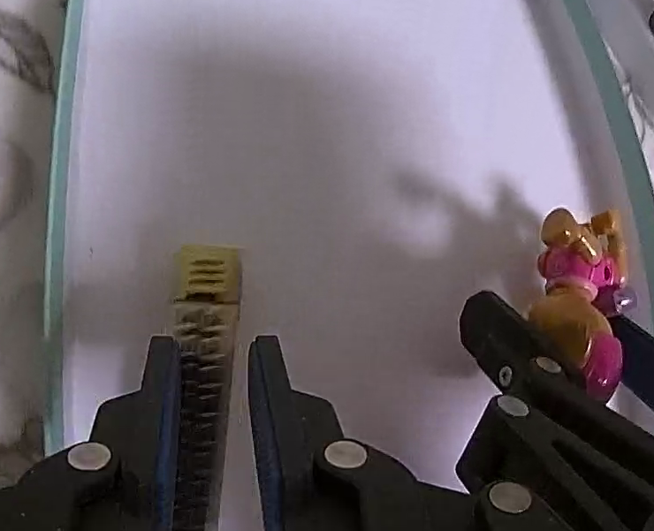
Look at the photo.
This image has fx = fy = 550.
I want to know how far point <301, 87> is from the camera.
7.2 in
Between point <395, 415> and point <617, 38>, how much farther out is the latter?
4.1 in
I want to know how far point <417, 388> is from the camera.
6.8 in
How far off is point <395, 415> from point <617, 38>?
10.2 in
